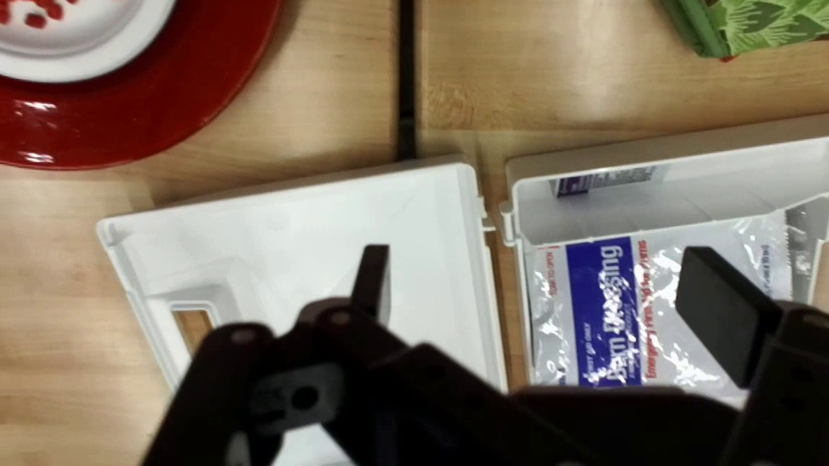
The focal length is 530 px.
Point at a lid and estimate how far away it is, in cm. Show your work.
Position in the image: (241, 256)
Opposite edges: (132, 307), (490, 272)
Apparent size = √((490 − 132)² + (307 − 272)²) = 360 px
True size ≈ 21.4 cm
Distance from the camera = focal length × true size ÷ apparent size = 530 × 21.4 ÷ 360 = 31.5 cm
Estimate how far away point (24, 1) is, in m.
0.254
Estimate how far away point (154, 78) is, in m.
0.262
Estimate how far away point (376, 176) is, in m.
0.296
